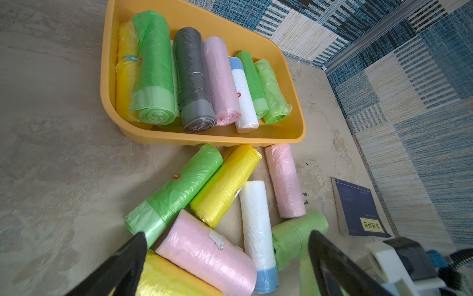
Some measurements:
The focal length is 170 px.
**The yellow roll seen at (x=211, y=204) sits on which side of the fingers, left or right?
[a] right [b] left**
b

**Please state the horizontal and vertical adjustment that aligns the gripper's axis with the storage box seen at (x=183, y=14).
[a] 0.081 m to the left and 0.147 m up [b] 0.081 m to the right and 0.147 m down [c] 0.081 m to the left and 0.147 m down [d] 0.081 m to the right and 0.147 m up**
a

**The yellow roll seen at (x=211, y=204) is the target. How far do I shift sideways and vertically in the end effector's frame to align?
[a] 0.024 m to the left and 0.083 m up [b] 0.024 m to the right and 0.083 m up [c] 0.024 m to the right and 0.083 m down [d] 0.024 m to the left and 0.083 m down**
d

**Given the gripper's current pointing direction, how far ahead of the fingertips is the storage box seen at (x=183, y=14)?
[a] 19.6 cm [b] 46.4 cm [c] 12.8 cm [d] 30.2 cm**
d

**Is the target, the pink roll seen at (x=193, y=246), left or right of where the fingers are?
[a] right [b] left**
b

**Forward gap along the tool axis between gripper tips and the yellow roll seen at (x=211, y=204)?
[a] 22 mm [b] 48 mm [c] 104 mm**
c

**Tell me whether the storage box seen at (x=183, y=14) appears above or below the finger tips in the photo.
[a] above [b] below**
a

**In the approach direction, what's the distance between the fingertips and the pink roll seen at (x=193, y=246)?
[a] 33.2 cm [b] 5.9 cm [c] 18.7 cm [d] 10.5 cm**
b

